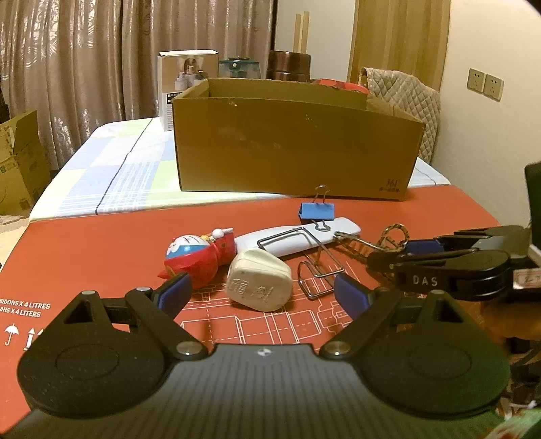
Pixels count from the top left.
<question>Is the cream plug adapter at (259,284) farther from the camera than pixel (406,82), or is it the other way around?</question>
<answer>Pixel (406,82).</answer>
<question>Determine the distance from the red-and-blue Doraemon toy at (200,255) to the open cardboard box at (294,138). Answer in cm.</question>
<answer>18.6 centimetres.</answer>
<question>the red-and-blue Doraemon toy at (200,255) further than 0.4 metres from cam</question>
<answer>No.</answer>
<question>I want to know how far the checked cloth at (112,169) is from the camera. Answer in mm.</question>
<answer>382 millimetres.</answer>
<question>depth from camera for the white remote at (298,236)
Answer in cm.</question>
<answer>25.1 centimetres.</answer>
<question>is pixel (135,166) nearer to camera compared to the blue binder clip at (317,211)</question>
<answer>No.</answer>
